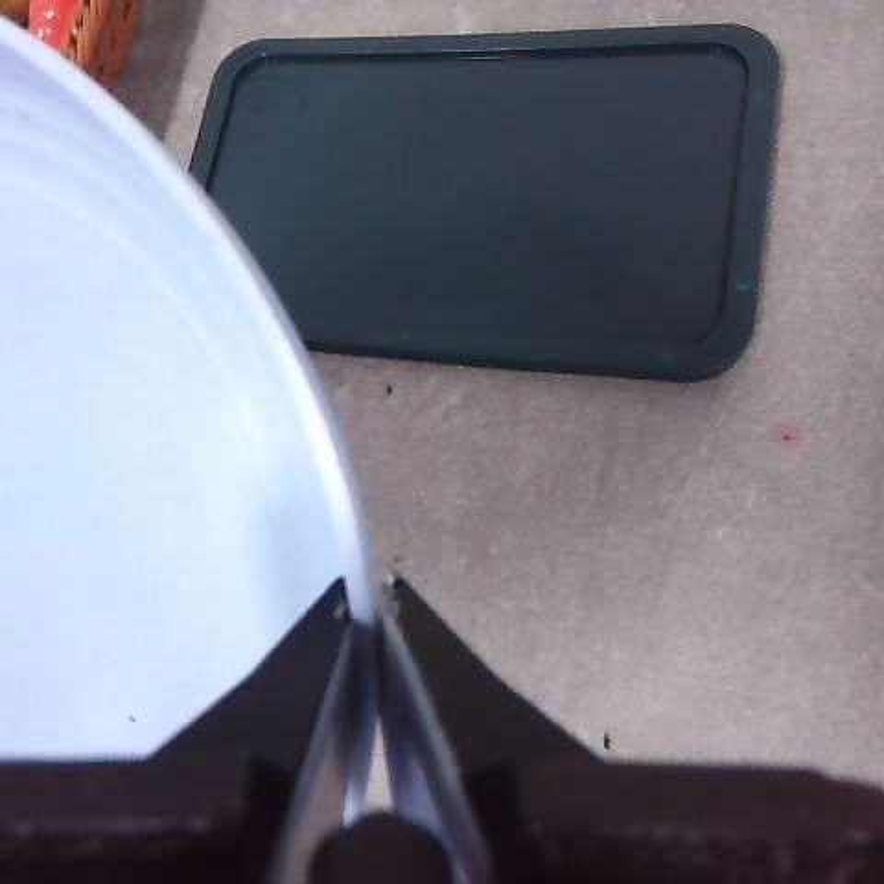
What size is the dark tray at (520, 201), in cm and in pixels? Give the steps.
True size ≈ 26.7 cm
Edges: (192, 164), (763, 207)
Size in the image = sqrt((763 - 192)^2 + (207 - 164)^2) = 573 px
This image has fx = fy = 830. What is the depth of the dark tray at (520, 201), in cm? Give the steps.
Distance from the camera = focal length * true size / size in the image = 830 * 26.7 / 573 = 38.7 cm
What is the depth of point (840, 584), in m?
0.300
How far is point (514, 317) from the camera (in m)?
0.356
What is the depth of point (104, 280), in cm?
14.8
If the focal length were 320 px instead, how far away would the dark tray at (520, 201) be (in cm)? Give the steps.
Distance from the camera = focal length * true size / size in the image = 320 * 26.7 / 573 = 14.9 cm
